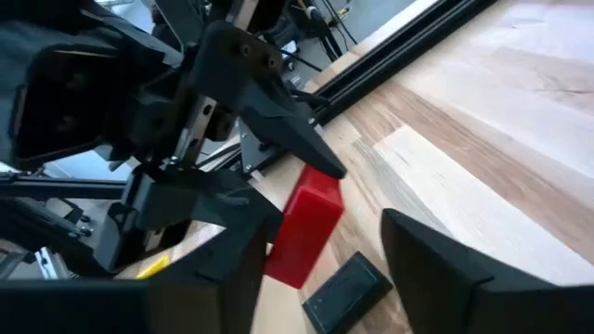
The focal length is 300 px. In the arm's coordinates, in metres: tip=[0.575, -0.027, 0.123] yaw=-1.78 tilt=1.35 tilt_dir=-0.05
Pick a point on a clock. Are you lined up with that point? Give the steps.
Clock: pixel (304, 225)
Where the gripper would land if lowered vertically: (327, 220)
Gap right in the picture ≈ -0.005 m
Gap up in the picture ≈ -0.006 m
Picture right, in the arm's axes = (cos(yaw), sin(yaw)) = (cos(-1.78), sin(-1.78)) = (-0.208, -0.978)
Picture up, in the arm's axes = (-sin(yaw), cos(yaw)) = (0.978, -0.208)
Move = gap right · picture right + gap up · picture up = -0.005 · (-0.208, -0.978) + (-0.006) · (0.978, -0.208) = (-0.005, 0.006) m
Goal = tip + move = (0.575, -0.027) + (-0.005, 0.006) = (0.570, -0.021) m
Distance to move = √((-0.005)² + 0.006²) = 0.008 m
Lined up (within 0.02 m)? 0.008 < 0.02, so yes
